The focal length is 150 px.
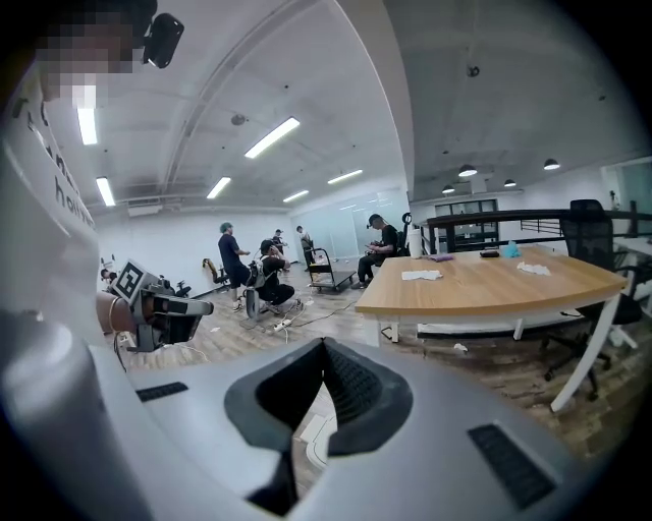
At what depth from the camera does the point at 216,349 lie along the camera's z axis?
1488mm

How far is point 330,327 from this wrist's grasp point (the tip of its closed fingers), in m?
1.74

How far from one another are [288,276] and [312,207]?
3.27m

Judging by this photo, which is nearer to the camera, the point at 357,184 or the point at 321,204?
the point at 357,184

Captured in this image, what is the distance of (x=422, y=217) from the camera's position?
6228mm

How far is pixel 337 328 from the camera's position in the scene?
5.427 feet

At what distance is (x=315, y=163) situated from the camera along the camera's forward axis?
4.65 meters

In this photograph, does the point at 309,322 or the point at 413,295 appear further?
the point at 309,322

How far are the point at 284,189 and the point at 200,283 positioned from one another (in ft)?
16.80

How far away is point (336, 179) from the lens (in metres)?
4.69

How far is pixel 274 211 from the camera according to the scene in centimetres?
643.9

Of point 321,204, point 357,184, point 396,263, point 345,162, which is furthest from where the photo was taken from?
point 321,204

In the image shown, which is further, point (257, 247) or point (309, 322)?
point (257, 247)

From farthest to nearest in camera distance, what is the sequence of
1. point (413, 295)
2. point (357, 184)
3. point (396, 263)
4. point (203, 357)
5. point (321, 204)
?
1. point (321, 204)
2. point (357, 184)
3. point (203, 357)
4. point (396, 263)
5. point (413, 295)

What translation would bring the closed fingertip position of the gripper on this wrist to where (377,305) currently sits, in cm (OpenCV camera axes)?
(17.7, 8.3, 36.6)

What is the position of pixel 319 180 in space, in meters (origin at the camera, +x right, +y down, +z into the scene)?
(-0.213, -3.445, 5.912)

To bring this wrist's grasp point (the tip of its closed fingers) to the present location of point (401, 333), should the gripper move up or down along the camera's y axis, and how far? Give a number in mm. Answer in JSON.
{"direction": "down", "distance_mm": 620}

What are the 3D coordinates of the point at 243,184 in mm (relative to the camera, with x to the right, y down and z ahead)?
(-2938, -2891, 4889)

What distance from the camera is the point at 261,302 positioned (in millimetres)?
2917

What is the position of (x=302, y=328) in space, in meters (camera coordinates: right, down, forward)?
(-0.273, 0.786, 1.782)

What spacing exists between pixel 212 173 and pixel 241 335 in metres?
4.52

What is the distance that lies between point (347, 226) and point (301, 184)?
2.76 metres

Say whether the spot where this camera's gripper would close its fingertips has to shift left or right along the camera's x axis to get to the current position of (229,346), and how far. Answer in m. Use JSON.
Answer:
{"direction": "left", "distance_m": 1.125}

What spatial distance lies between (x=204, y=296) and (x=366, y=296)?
534.1 centimetres

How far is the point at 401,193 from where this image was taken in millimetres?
4836

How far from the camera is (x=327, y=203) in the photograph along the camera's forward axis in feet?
19.94

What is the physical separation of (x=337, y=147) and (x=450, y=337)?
503.3 centimetres
